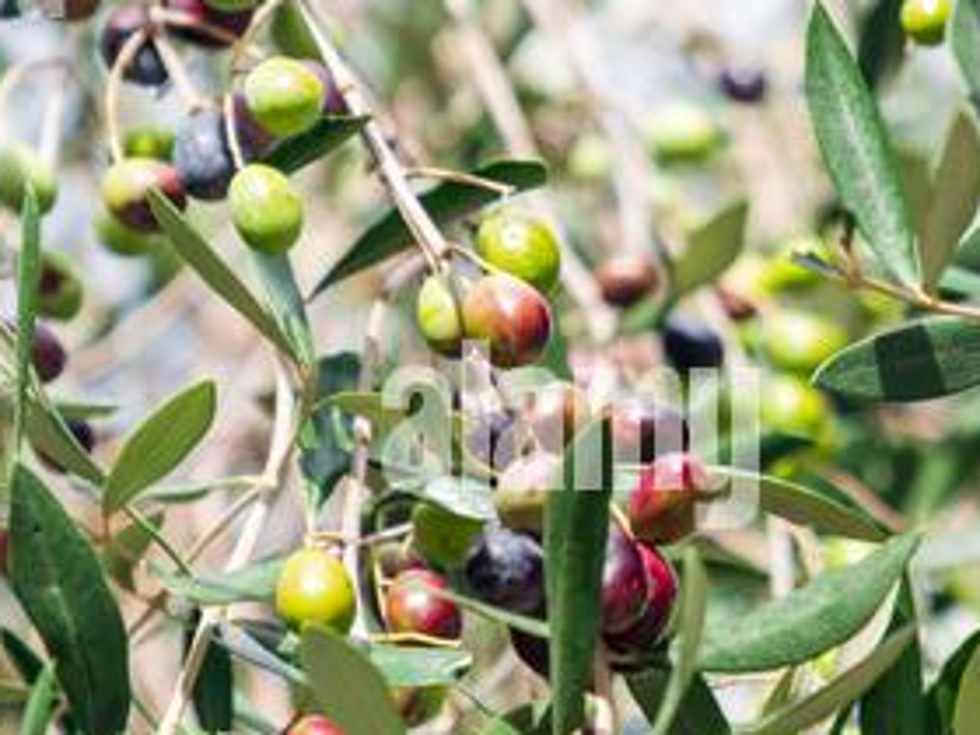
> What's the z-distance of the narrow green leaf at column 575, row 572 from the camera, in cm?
57.4 centimetres
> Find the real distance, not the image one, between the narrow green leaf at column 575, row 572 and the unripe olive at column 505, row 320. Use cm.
7.7 centimetres
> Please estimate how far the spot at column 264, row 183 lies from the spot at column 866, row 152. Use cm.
12.5 centimetres
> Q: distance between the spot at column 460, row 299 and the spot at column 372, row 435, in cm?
3.6 centimetres
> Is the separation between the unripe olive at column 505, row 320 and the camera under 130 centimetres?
yep
